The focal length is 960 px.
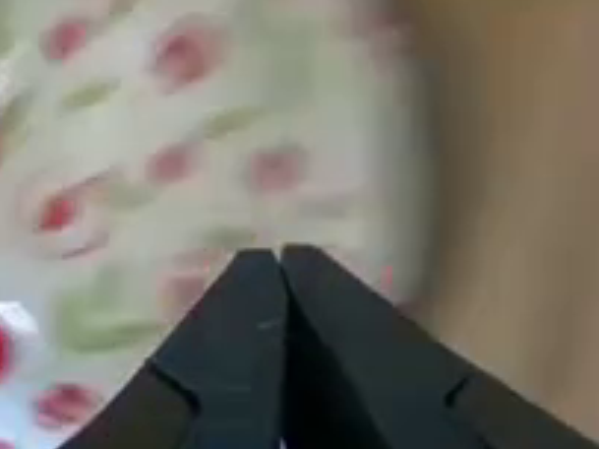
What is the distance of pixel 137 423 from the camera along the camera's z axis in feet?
0.22

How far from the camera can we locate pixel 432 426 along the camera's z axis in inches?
2.69

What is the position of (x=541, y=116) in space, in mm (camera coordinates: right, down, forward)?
(61, -28, 253)

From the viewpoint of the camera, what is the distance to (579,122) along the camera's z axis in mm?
249

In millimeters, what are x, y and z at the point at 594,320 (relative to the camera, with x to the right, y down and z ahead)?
(72, 23, 252)

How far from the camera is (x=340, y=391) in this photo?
2.90 inches

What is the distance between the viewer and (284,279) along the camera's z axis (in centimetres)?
9.7

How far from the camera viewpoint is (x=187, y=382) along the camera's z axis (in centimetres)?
7.2

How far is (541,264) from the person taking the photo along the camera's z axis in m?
0.26

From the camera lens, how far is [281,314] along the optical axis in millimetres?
87
